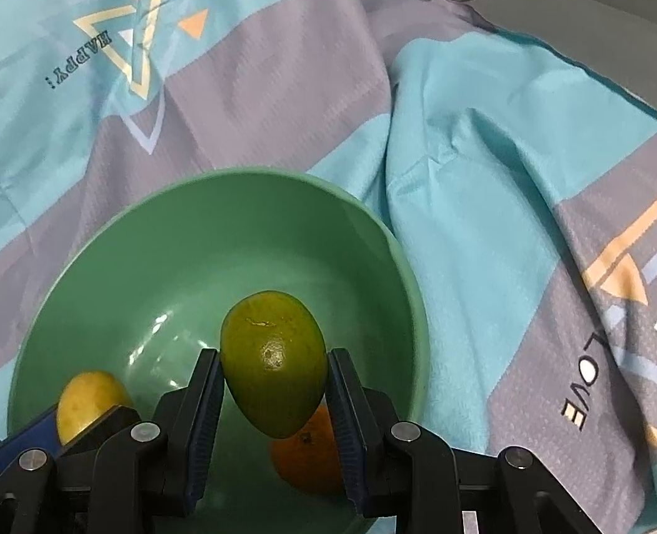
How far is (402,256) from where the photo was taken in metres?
0.140

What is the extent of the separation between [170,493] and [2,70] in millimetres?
431

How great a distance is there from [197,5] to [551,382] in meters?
0.430

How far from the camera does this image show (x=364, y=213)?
0.157 meters

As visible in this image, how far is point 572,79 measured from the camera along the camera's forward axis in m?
0.295

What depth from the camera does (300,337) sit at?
110 mm

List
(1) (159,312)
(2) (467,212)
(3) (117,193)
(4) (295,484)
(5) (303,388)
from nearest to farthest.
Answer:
(5) (303,388) < (4) (295,484) < (1) (159,312) < (2) (467,212) < (3) (117,193)

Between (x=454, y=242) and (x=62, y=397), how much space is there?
0.236 metres

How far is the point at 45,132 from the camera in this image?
30.8cm

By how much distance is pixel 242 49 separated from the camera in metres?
0.311

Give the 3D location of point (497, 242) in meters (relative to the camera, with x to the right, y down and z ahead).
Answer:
(0.112, -0.015, 0.237)

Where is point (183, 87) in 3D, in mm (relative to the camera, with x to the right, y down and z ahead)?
(-133, -170, 317)

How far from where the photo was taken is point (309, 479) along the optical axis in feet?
0.485

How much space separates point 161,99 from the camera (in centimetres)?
32.6

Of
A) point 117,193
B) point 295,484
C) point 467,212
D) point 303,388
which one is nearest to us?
point 303,388

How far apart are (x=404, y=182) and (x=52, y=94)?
0.359 metres

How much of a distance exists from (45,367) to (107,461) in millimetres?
161

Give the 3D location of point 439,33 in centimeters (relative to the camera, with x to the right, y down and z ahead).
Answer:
(14.2, -27.6, 38.9)

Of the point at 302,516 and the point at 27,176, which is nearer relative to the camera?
the point at 302,516

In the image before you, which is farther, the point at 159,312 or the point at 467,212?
the point at 467,212

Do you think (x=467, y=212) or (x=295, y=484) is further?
(x=467, y=212)

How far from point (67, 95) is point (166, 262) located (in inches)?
10.15

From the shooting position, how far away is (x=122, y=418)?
0.404 ft
